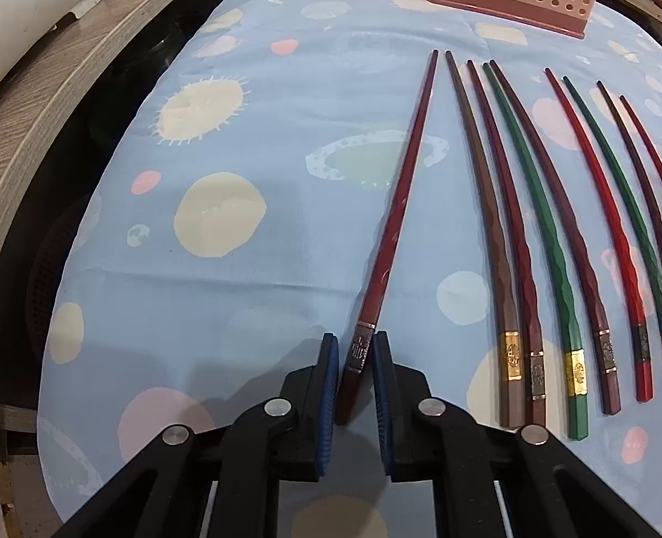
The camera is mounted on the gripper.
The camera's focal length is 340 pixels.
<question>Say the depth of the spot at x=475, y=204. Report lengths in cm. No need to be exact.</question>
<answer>15 cm.</answer>
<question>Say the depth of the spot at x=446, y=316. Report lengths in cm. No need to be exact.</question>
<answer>13 cm.</answer>
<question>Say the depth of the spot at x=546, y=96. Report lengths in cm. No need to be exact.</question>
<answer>18 cm.</answer>
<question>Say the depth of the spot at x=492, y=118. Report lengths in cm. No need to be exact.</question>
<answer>17 cm.</answer>
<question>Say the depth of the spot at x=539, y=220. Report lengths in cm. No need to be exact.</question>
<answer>14 cm.</answer>
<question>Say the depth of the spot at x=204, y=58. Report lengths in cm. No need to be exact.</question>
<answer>22 cm.</answer>
